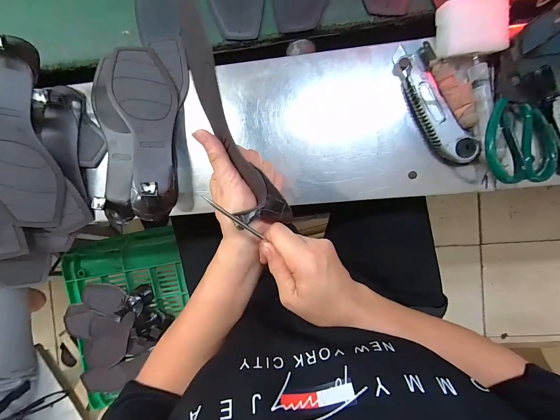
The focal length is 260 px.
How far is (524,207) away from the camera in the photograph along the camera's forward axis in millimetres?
1210

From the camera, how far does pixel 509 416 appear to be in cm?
16.7

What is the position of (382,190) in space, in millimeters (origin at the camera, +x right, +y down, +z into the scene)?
(138, -26, 348)

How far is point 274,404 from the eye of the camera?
0.600 ft

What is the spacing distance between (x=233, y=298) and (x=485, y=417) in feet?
0.702

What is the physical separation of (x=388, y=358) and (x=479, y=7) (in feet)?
1.240

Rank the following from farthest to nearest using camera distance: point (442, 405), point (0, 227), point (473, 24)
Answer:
point (0, 227)
point (473, 24)
point (442, 405)

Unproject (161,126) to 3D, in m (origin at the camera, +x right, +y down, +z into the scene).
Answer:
(-0.152, -0.107, 0.333)

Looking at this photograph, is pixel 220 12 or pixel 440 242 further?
pixel 440 242

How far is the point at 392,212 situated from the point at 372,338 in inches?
8.90

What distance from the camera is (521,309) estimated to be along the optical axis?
1056 millimetres

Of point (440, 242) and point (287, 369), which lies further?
point (440, 242)

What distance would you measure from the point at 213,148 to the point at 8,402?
2.501 feet

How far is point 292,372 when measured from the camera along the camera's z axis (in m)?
0.205

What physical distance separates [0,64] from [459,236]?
1.392 metres

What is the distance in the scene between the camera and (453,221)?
1.130 m

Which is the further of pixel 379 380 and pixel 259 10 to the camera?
pixel 259 10

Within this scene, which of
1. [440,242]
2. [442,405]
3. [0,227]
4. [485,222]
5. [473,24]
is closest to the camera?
[442,405]

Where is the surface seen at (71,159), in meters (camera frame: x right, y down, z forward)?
(-0.292, -0.071, 0.362)

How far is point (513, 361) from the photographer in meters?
0.267

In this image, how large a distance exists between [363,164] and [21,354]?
0.836m

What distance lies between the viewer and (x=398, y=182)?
1.137 feet

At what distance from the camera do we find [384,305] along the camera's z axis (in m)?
0.265
